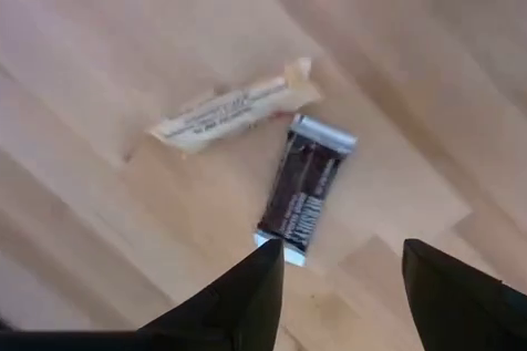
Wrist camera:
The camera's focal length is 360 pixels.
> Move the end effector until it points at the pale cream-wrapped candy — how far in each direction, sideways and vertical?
left: 5.0 centimeters, up: 3.7 centimeters
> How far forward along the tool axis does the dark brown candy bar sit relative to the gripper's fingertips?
7.3 centimeters
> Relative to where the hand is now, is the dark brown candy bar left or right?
left
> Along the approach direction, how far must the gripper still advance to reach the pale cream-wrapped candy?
7.1 centimeters
